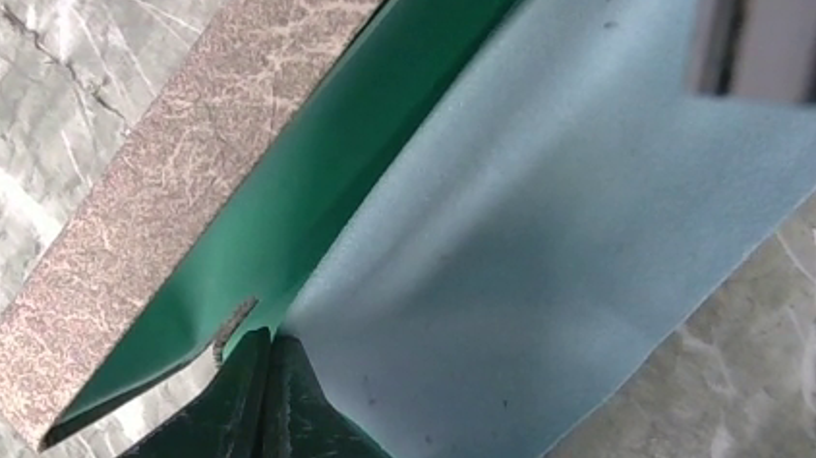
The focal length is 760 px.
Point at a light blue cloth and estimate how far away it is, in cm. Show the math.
Location: (569, 203)
Endpoints: (462, 74), (700, 300)
Span in the image = √((700 − 462)² + (300 − 74)²) = 328 px
Physical span ≈ 6.6 cm
Depth = focal length × physical span / span in the image = 760 × 6.6 / 328 = 15.3 cm
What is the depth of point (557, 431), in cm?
16.0
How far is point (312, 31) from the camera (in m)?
0.09
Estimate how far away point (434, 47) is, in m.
0.13
